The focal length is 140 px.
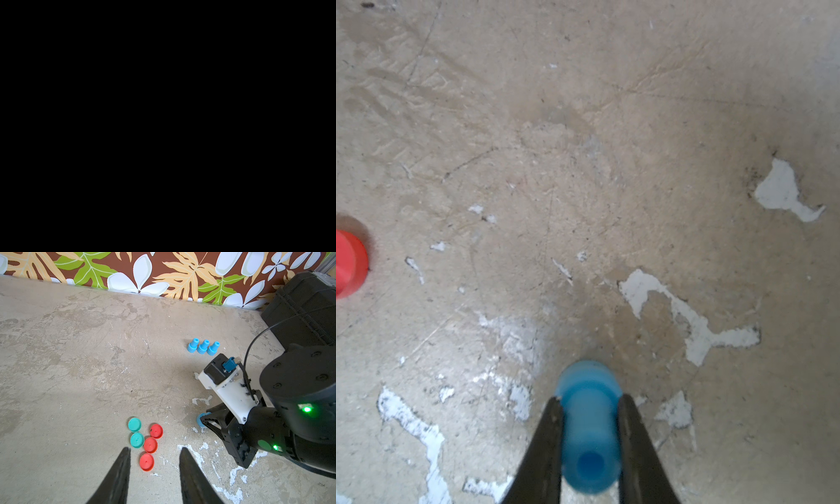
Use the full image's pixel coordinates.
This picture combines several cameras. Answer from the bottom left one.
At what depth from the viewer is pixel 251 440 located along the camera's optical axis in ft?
0.69

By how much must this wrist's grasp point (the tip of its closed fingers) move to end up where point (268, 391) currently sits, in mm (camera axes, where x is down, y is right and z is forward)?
(-37, 99, 43)

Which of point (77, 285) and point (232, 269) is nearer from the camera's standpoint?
point (77, 285)

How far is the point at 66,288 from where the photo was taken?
1.342 feet

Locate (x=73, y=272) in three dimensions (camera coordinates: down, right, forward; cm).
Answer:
(-32.4, -31.0, 43.1)

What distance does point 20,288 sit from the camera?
0.36 metres

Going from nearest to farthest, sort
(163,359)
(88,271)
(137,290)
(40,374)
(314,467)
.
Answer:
1. (314,467)
2. (40,374)
3. (163,359)
4. (88,271)
5. (137,290)

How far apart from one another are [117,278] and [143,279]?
3.68 inches

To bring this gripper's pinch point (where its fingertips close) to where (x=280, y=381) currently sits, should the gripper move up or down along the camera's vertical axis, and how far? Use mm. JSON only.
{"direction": "up", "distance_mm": 46}

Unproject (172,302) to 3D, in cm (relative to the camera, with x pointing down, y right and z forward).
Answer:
(-26.6, 1.6, 53.4)

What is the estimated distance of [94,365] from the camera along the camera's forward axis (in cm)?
31.4

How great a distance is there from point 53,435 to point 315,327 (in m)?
0.76

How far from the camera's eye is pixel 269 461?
0.33 meters

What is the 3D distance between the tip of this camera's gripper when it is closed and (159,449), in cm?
19.5

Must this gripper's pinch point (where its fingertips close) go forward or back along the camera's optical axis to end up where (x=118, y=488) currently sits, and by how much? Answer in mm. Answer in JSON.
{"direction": "back", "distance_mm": 30}

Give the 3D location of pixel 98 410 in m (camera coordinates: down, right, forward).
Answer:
(0.061, -0.140, 0.271)

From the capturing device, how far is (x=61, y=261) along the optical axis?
0.40m

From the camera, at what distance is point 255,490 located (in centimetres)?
29.5

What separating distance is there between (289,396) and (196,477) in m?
0.10

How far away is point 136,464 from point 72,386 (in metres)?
0.19

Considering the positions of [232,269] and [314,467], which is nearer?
[314,467]

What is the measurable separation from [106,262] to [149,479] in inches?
22.49

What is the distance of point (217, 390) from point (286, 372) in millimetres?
91

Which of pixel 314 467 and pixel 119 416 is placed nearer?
pixel 314 467

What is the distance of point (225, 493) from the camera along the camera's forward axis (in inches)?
10.79

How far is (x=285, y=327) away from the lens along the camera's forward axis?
0.58 meters

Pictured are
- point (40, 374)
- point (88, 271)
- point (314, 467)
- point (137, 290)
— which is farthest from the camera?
point (137, 290)
